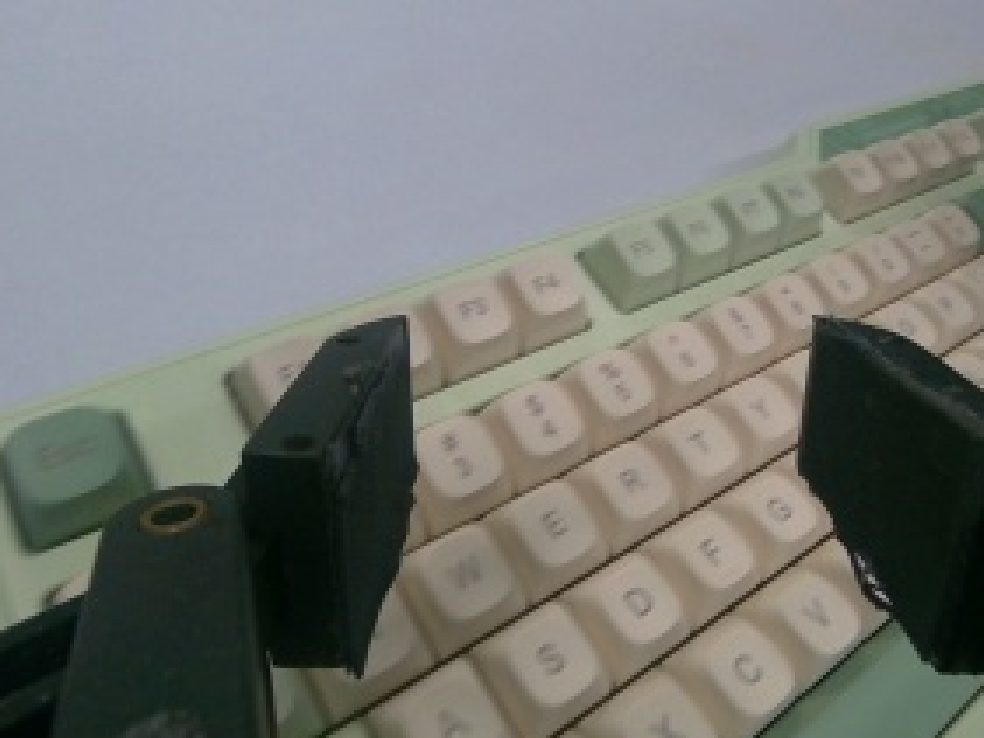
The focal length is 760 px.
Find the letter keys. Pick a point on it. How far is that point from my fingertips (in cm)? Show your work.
Where the fingertips would meet: at (600, 377), depth ≈ 11.2 cm
Letter keys: at (632, 522), depth ≈ 14.0 cm
Ahead = object depth − fingertip depth = 14.0 − 11.2 = 2.8 cm
Right of the fingertips ≈ 0.9 cm
Down from the fingertips ≈ 2.7 cm
Total distance = √(ahead² + right² + down²) = √(2.8² + 0.9² + 2.7²) = 4.0 cm
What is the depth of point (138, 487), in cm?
12.4
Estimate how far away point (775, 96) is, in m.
0.320
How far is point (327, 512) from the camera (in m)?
0.069
